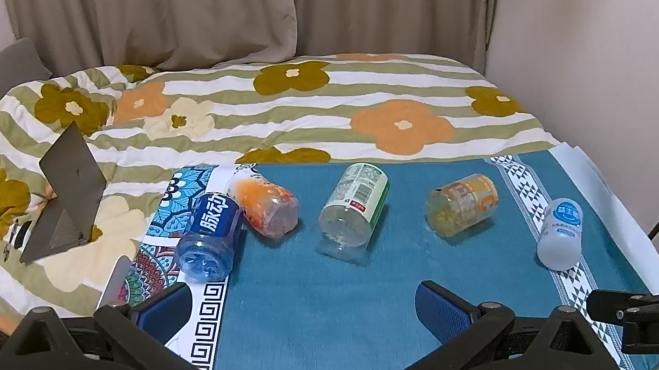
With the camera unmoved, the horizontal direction the blue label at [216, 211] must move in to be centred is right.
Toward the blue label, the teal cloth at [304, 314] must move in the image in this vertical direction: up.
